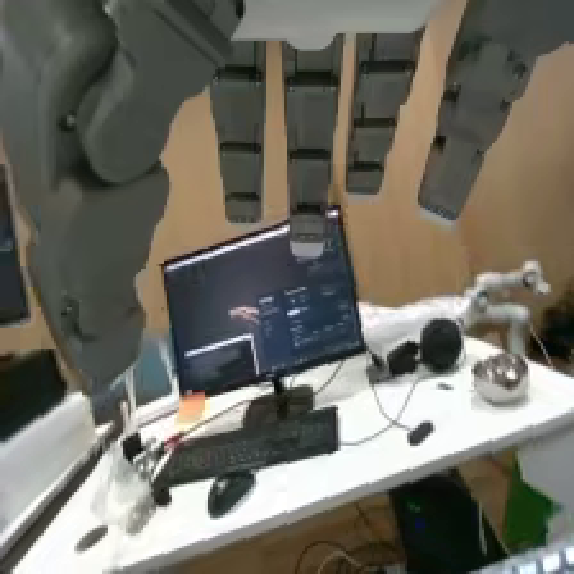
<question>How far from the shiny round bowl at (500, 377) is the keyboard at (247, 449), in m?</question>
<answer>Approx. 0.588 metres</answer>
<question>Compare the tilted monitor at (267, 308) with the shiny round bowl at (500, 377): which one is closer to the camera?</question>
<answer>The shiny round bowl</answer>
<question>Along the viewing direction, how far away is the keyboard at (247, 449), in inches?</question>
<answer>Approx. 33.4 inches</answer>
